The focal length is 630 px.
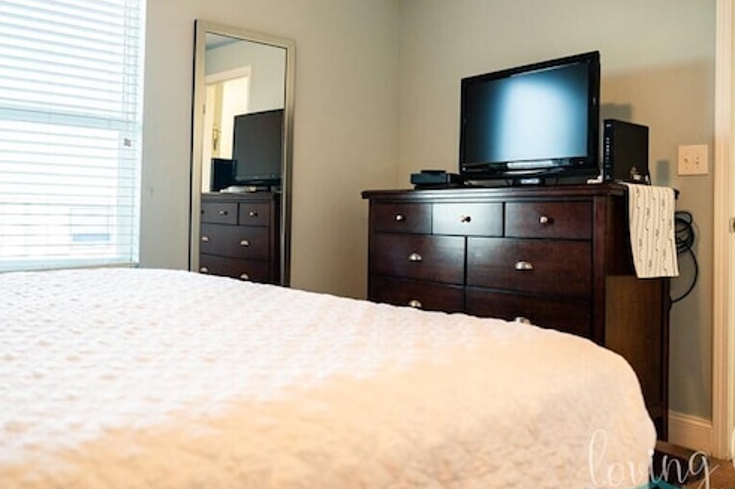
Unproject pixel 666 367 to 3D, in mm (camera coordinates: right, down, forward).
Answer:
(1202, 492, 2494)

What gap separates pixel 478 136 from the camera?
9.78 feet

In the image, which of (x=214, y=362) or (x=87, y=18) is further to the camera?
(x=87, y=18)

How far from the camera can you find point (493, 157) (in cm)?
291

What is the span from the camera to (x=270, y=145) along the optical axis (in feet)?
10.7

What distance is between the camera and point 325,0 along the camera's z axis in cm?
347

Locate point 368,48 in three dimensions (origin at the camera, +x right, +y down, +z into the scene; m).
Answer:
(0.01, -1.16, 3.70)

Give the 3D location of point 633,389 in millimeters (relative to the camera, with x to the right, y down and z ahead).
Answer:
(436, 237, 1018)

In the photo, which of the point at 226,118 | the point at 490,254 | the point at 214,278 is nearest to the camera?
the point at 214,278

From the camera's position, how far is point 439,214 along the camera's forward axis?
2.72 m

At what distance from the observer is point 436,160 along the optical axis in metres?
3.62

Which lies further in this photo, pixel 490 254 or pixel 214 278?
pixel 490 254

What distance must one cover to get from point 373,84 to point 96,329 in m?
2.94

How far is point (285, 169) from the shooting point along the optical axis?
10.9 ft

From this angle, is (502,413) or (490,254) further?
(490,254)

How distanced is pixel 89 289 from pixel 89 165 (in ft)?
4.52

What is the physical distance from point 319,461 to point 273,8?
3.05 metres

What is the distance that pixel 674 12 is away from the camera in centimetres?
257

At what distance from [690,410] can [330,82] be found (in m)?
2.42

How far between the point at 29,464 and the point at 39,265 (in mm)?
2352

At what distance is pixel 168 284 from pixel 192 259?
4.56 ft

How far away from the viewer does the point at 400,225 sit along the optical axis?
9.58 feet

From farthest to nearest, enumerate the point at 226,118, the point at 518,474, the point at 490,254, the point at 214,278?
the point at 226,118 → the point at 490,254 → the point at 214,278 → the point at 518,474
